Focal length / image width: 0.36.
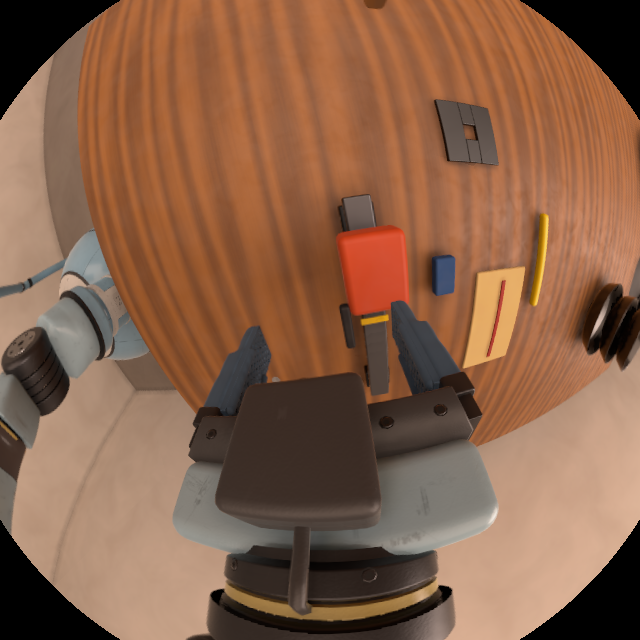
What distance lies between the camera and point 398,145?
0.23 m

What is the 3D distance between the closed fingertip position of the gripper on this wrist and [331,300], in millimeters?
194

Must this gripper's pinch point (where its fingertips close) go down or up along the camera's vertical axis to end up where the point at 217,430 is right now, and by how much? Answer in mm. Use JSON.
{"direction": "down", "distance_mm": 33}

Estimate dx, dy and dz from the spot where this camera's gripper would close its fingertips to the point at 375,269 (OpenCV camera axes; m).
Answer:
(0.051, -0.058, 0.062)

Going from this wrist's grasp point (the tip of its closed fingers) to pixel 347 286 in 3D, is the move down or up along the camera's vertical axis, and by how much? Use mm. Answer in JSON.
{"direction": "up", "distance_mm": 42}

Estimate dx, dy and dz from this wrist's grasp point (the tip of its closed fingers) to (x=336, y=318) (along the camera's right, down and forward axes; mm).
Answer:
(21, -10, 207)

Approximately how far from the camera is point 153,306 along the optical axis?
1.156ft

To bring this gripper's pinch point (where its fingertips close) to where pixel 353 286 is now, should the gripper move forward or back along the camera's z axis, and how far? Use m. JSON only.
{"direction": "forward", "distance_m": 0.072}

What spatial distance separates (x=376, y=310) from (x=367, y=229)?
88 mm

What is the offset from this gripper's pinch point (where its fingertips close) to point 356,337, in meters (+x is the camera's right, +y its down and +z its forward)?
(0.057, 0.022, 0.225)

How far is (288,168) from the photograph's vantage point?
250 mm

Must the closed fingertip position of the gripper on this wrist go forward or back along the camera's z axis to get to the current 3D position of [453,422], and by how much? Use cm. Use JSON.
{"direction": "back", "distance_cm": 10.3}

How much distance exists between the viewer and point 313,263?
1.045 ft

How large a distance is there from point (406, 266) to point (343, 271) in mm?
66

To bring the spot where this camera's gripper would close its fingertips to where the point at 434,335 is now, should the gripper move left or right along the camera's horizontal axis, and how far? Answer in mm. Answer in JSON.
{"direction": "right", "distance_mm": 53}

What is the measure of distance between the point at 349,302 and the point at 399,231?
0.301 feet

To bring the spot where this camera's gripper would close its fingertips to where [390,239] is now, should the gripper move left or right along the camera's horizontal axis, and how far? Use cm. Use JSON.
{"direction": "right", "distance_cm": 6.3}

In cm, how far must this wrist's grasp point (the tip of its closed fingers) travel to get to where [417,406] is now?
10.0

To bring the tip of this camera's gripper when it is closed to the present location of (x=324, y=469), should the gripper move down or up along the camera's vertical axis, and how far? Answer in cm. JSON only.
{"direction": "down", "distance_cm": 1.9}

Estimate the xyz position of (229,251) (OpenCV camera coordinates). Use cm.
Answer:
(-13.4, -10.1, 30.7)
